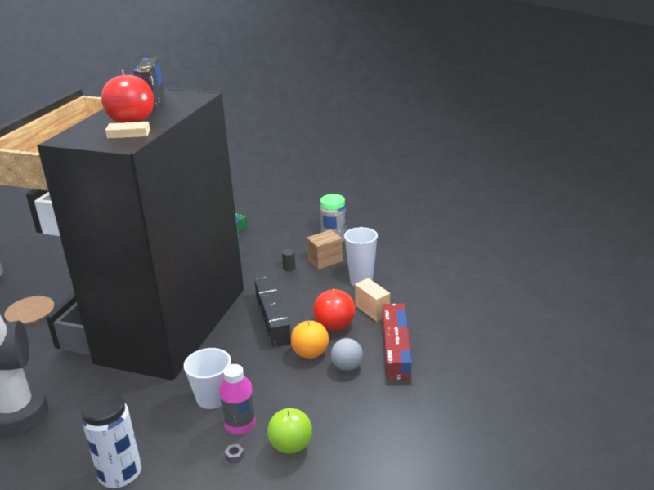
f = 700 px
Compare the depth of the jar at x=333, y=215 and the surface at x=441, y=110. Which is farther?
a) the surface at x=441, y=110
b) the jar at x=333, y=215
a) the surface at x=441, y=110
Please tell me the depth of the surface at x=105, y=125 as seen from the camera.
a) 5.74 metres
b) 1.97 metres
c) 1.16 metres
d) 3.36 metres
c) 1.16 metres
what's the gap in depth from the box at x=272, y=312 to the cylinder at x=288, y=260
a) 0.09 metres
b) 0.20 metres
b) 0.20 metres
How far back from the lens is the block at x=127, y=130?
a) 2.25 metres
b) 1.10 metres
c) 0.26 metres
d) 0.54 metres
b) 1.10 metres
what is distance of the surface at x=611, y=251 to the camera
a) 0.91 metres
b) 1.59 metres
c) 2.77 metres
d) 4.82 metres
b) 1.59 metres
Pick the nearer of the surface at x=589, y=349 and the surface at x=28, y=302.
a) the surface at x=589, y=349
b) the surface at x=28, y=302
a) the surface at x=589, y=349
